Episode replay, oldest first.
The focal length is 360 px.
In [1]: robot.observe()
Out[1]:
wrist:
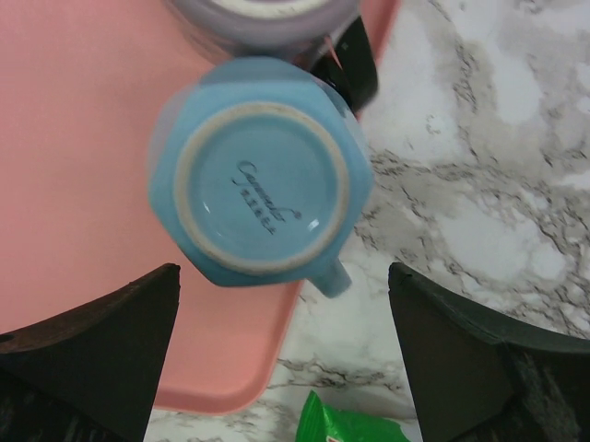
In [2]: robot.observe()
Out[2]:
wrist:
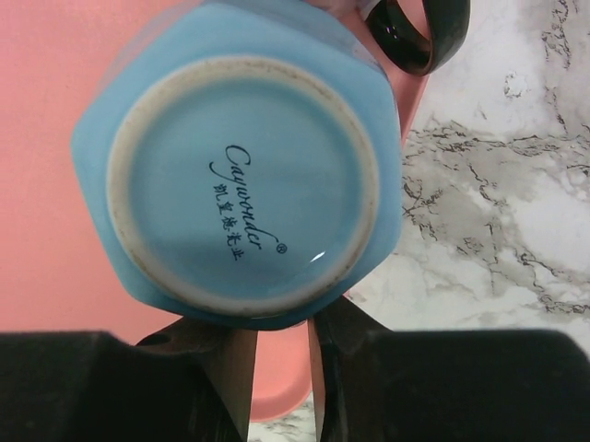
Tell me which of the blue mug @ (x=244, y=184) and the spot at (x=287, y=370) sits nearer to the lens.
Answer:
The blue mug @ (x=244, y=184)
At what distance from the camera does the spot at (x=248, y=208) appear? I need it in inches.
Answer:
Approximately 2.6 inches
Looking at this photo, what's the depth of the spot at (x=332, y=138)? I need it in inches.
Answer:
Approximately 2.5 inches
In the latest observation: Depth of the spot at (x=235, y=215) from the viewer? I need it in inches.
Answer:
Approximately 2.6 inches
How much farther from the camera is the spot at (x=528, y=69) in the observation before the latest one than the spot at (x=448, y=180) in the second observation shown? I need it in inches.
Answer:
1.1 inches
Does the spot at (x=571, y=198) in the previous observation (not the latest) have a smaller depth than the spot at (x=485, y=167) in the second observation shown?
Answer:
No
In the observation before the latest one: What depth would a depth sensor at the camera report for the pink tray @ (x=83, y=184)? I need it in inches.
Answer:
Approximately 7.7 inches
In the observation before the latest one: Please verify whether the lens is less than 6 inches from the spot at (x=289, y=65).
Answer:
Yes
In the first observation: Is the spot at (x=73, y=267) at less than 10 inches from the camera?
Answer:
Yes
